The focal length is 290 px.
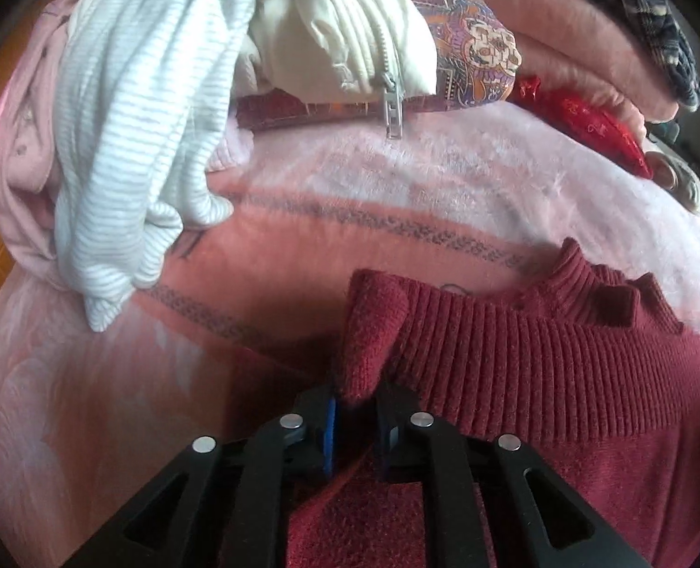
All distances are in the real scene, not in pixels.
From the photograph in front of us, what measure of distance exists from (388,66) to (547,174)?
0.682 feet

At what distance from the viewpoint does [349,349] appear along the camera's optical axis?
10.7 centimetres

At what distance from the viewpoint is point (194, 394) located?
13.4 cm

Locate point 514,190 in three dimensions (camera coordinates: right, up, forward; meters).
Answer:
(0.146, 0.084, 0.215)

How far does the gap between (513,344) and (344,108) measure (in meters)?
0.248

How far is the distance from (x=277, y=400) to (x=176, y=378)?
6.7 cm

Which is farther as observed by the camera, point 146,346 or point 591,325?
point 146,346

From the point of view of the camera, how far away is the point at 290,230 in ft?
0.640

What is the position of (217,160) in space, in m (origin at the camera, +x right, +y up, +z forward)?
(-0.120, 0.113, 0.223)

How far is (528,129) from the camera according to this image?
0.303 metres

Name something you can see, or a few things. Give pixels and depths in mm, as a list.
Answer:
- dark red ribbed knit sweater (518, 362): 116 mm
- white striped garment (136, 116): 97 mm

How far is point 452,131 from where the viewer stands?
278 mm

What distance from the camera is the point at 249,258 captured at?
0.603 feet

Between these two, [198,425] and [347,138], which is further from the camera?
[347,138]

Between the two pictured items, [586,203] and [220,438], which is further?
[586,203]

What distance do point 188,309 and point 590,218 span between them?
353 millimetres

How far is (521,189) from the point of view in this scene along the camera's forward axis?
21.7cm

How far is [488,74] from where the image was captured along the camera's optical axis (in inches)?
7.11
